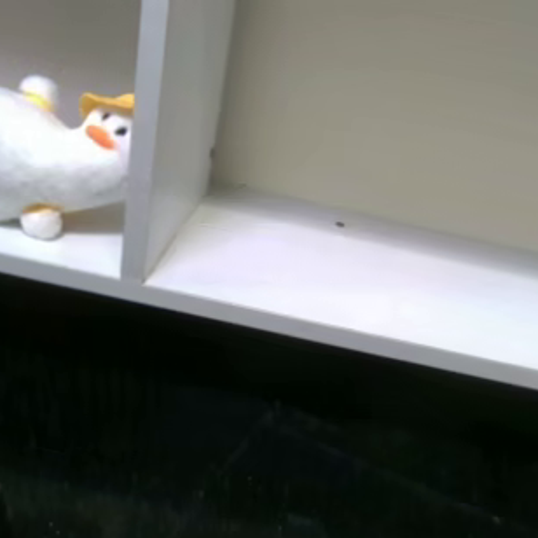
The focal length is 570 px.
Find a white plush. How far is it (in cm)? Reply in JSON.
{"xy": [18, 158], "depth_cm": 30.2}
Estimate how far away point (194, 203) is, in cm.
42.1
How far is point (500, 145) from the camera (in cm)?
45.2
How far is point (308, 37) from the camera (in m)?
0.42
